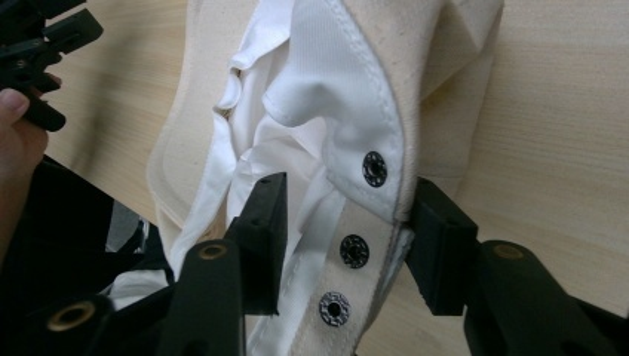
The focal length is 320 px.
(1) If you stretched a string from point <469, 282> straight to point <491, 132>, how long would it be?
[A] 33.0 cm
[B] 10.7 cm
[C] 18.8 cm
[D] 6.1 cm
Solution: B
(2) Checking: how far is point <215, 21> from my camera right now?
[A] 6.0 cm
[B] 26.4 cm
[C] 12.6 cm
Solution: B
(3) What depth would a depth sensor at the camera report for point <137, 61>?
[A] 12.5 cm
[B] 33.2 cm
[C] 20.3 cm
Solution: B
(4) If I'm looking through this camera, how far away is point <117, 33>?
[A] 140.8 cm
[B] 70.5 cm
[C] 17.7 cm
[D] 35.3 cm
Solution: D
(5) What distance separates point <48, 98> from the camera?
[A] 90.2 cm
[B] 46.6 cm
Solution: B
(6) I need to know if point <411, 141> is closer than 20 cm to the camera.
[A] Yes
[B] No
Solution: A
